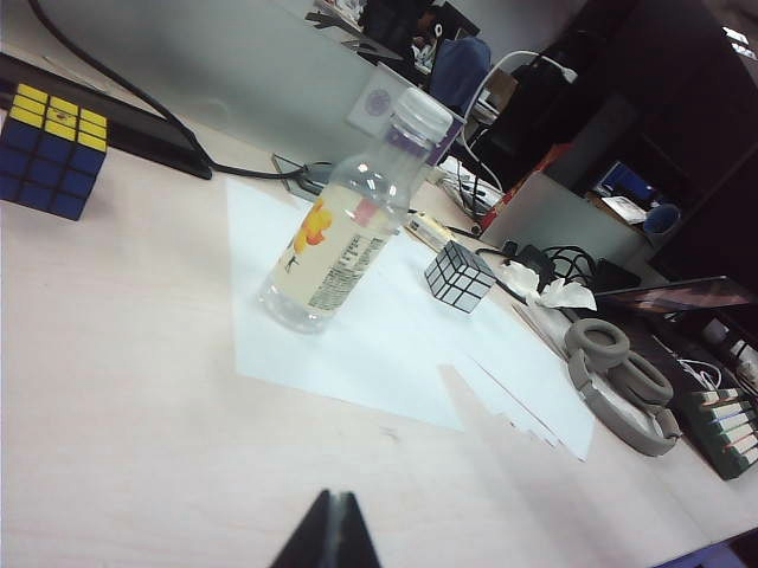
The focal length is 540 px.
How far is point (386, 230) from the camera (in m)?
0.402
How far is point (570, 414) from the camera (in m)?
0.626
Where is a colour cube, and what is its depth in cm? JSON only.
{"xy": [458, 277], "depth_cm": 65.1}
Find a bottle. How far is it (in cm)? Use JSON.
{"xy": [359, 210], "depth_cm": 38.2}
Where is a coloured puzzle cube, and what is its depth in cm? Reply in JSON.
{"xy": [53, 144], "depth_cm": 34.1}
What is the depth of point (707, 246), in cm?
118.7
